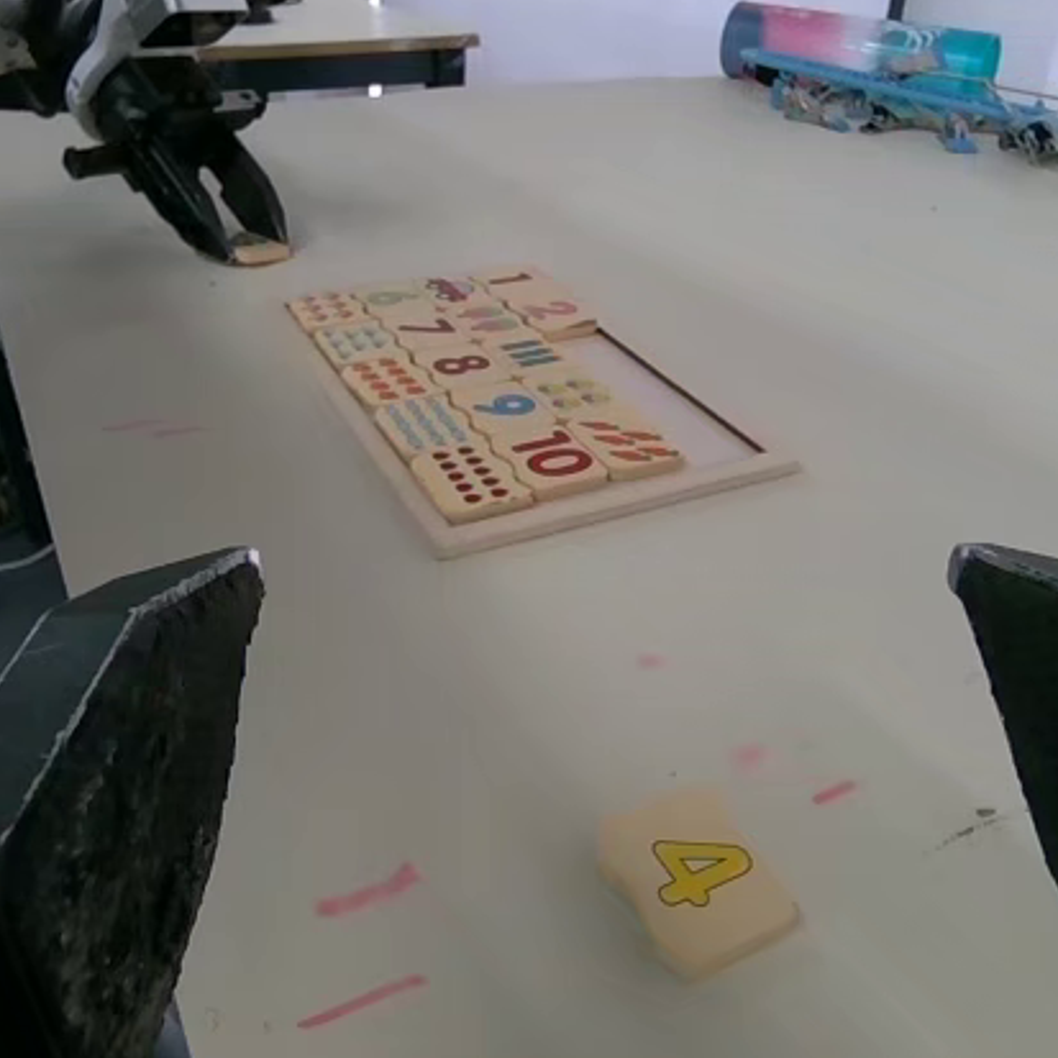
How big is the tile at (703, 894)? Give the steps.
Actual size ≈ 3.5 cm
Edges: (643, 807), (745, 955)
Size in the image = √((745 - 643)² + (955 - 807)²) = 180 px
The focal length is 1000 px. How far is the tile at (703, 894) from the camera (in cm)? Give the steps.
Depth = focal length · actual size / size in the image = 1000 · 3.5 / 180 = 19.4 cm
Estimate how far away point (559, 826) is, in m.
0.204
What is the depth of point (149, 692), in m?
0.074
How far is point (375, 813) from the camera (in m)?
0.206
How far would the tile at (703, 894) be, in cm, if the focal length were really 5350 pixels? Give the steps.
Depth = focal length · actual size / size in the image = 5350 · 3.5 / 180 = 104.0 cm
